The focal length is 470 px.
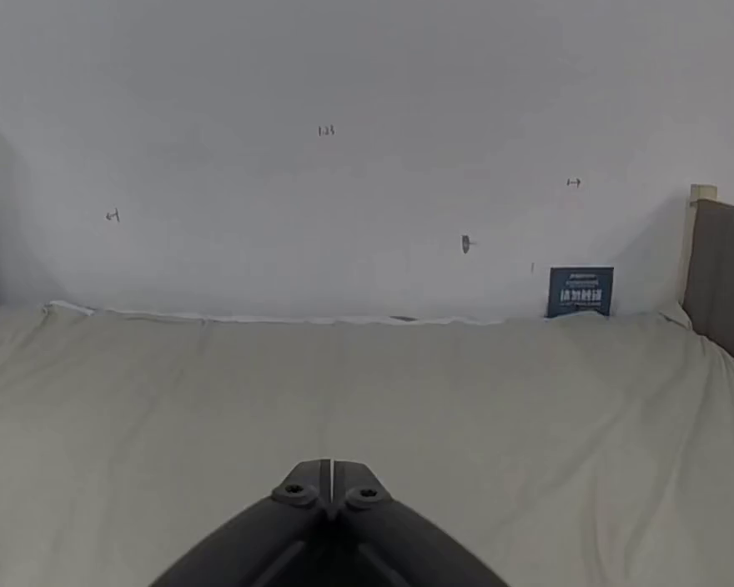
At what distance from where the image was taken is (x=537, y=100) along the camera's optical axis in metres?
1.042

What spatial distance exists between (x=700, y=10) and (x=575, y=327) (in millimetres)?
914

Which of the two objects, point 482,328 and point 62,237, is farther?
point 62,237

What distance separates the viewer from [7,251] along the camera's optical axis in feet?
4.352

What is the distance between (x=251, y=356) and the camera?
96.2 cm

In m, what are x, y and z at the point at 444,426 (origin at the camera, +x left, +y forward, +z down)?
(-0.120, 0.709, 0.205)

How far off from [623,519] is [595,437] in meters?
0.172

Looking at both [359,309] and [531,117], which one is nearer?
[531,117]

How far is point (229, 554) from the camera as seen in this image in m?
0.073

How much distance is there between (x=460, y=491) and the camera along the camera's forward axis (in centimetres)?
56.7

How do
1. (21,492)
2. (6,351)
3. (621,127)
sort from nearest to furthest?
(21,492)
(6,351)
(621,127)

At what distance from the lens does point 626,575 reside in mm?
404

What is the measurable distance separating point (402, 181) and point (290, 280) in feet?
1.282

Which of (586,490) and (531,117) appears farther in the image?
(531,117)

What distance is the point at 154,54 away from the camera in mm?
1086

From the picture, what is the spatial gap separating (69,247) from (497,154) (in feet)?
4.204

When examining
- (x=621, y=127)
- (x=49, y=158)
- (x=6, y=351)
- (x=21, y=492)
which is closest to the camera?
(x=21, y=492)

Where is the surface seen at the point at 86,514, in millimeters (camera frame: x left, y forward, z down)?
(347, 489, 287)

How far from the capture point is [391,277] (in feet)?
3.977

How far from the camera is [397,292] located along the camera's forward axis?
4.012 feet

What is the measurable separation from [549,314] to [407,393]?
0.575 m

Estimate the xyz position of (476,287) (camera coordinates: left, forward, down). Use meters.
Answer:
(-0.282, 1.199, -0.014)

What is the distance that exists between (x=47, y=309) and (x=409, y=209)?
105.4cm
